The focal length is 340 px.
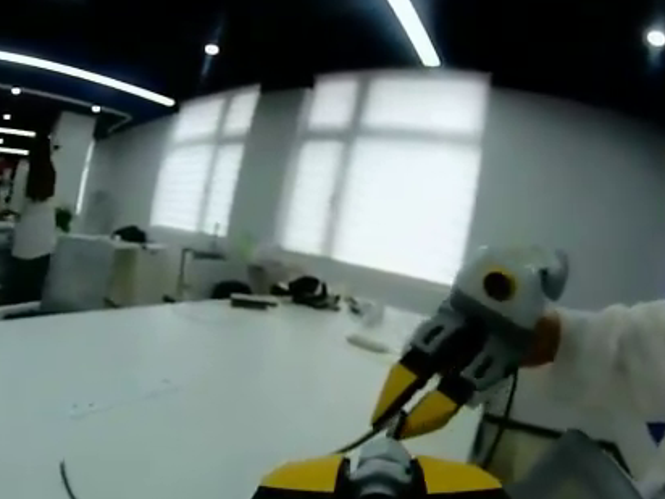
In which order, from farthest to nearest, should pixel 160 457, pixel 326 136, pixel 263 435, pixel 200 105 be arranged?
pixel 200 105
pixel 326 136
pixel 263 435
pixel 160 457

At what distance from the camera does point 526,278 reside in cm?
22.7

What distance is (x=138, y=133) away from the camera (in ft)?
14.470

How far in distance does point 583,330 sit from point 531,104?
2.525 meters

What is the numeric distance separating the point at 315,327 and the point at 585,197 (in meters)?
2.035

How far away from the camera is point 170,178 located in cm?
390.0

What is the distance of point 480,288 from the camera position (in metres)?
0.252

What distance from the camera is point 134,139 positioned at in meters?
4.433

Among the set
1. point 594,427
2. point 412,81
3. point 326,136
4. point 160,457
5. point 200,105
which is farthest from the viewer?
point 200,105

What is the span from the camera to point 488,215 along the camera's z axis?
7.360 ft

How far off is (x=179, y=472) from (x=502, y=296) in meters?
0.477

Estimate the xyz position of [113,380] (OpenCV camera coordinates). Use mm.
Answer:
(-485, 253, 590)

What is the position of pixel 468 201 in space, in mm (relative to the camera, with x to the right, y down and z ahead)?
(975, -376, 2334)

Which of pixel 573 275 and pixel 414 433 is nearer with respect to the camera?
pixel 414 433

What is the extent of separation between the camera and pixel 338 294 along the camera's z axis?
5.858ft

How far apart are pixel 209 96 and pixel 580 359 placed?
172.78 inches

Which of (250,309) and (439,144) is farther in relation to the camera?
(439,144)

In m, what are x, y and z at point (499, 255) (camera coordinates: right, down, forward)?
(0.128, 0.002, 0.242)

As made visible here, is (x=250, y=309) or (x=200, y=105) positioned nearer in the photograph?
(x=250, y=309)

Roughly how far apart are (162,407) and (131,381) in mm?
128

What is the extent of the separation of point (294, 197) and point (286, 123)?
77.5cm

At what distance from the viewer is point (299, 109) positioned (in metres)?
3.088

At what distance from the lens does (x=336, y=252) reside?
280.4 cm
